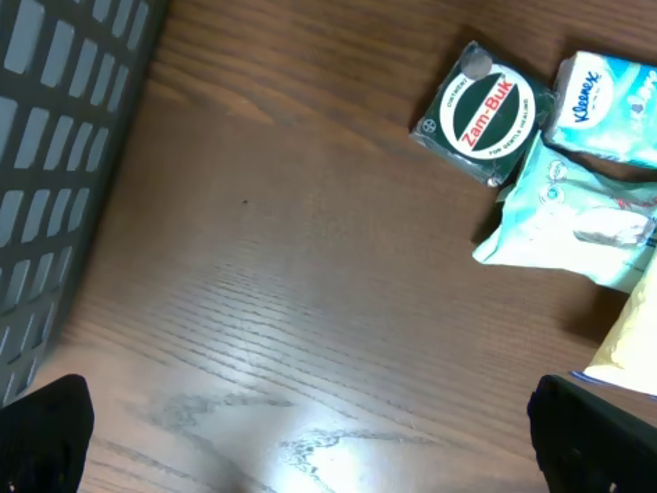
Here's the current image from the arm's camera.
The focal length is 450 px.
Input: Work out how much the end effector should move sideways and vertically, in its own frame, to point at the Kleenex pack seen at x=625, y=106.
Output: Go 0.184 metres right and 0.030 metres up.
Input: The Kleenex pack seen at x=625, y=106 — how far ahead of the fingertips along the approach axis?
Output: Still 0.196 metres.
